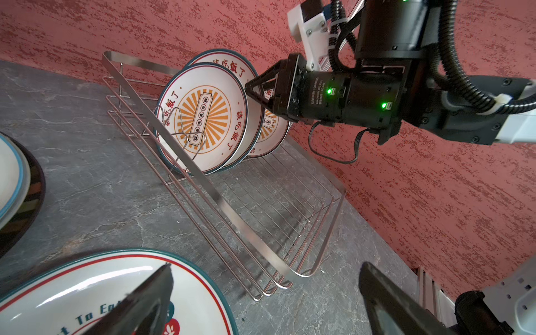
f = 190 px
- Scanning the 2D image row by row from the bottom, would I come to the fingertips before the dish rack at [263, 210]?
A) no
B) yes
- B
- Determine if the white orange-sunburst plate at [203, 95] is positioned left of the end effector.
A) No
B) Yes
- B
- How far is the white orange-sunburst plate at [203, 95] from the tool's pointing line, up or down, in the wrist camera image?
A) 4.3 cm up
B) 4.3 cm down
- A
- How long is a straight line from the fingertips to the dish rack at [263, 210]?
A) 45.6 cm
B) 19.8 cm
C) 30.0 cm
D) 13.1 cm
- C
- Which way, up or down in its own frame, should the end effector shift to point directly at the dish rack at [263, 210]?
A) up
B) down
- B
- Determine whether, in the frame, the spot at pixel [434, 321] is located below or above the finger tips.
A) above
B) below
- B
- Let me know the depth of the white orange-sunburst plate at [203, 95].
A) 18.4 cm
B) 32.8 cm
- B
